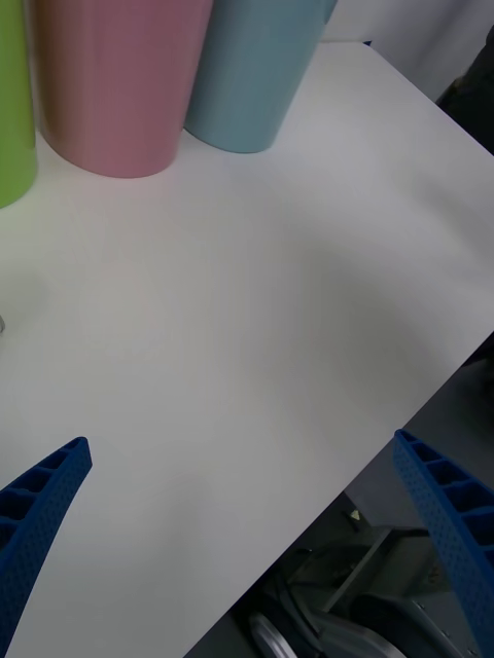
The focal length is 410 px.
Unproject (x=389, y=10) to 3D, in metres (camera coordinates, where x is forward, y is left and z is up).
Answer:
(0.829, -0.298, 0.664)

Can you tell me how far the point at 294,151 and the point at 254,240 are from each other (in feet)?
0.669

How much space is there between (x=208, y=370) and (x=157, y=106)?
24.4 centimetres

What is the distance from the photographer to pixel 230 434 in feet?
1.000

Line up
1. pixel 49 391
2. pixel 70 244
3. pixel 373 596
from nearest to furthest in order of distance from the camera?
pixel 49 391
pixel 70 244
pixel 373 596

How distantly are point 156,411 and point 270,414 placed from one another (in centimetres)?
9.0

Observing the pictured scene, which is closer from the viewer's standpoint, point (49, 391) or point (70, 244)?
point (49, 391)

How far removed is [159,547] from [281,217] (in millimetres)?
356

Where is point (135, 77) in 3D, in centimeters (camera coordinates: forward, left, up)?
(33.4, 9.2, 21.2)

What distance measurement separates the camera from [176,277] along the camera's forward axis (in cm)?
37.0

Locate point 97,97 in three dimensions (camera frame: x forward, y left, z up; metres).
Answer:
(0.344, 0.127, 0.201)

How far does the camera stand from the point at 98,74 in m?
0.329

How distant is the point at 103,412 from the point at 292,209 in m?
0.324

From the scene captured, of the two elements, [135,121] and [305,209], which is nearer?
[135,121]

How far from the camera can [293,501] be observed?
0.295 metres

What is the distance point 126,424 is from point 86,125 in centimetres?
27.3

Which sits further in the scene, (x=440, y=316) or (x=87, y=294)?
(x=440, y=316)

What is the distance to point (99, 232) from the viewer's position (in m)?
0.370

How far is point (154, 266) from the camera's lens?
1.211ft

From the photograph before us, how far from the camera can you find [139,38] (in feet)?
1.018

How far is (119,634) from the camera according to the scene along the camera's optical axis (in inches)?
8.84

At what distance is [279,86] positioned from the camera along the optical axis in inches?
17.65

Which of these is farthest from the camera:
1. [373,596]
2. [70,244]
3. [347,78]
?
[347,78]
